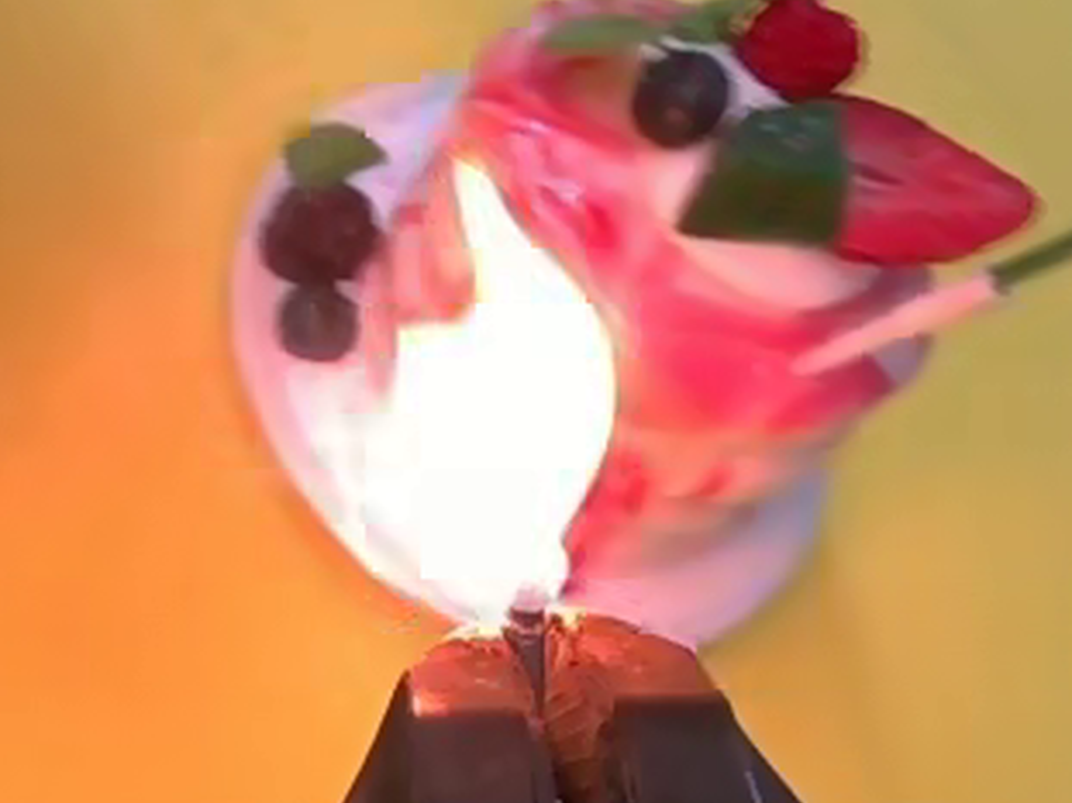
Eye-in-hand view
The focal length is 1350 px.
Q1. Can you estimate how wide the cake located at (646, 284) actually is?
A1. Approx. 0.113 m.

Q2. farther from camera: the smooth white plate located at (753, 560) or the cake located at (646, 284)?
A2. The smooth white plate.

